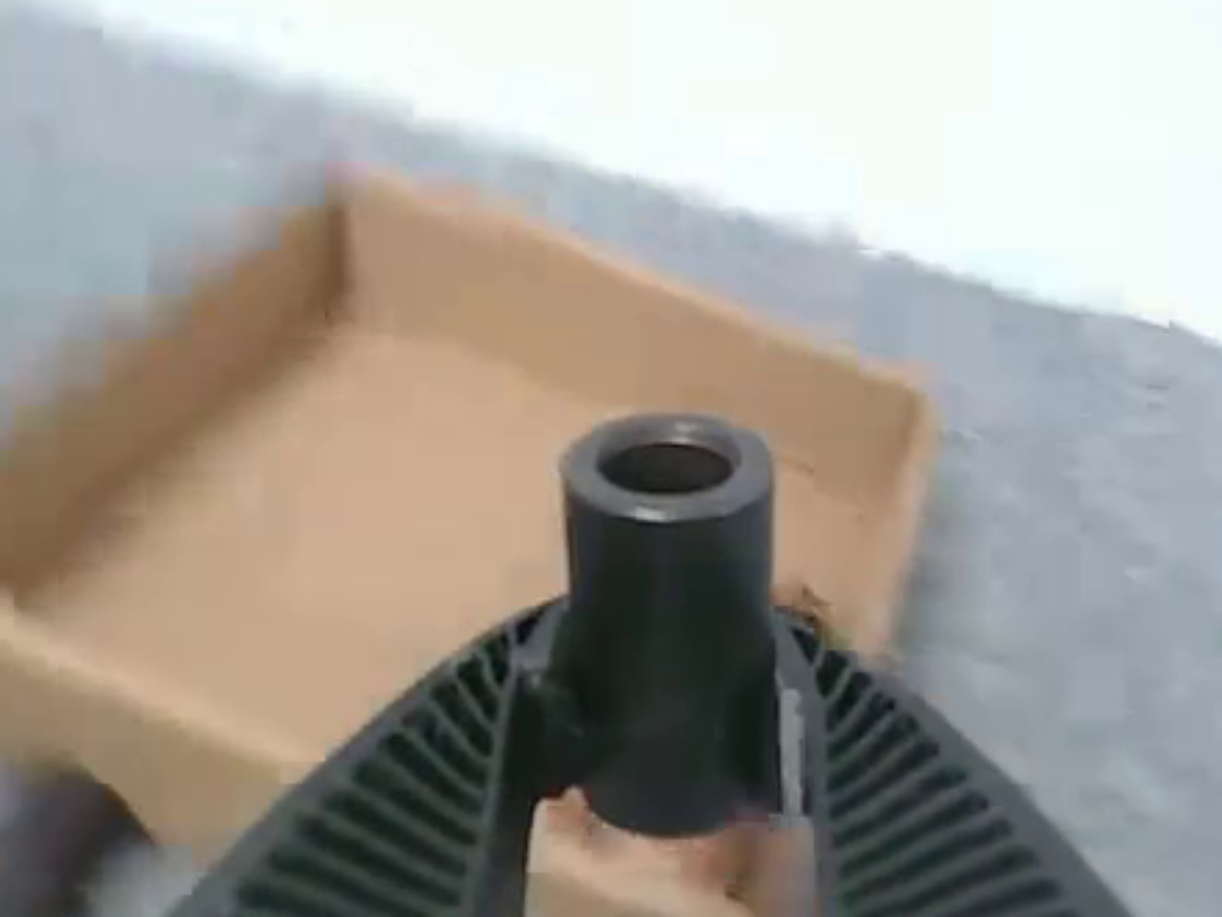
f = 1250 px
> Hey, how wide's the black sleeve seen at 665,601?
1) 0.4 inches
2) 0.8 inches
2
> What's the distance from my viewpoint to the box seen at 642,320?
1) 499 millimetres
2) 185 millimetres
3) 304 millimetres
3
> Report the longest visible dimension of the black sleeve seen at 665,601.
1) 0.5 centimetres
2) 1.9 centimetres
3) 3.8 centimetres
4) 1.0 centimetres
3
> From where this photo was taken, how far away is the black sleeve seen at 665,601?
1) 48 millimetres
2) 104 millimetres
2
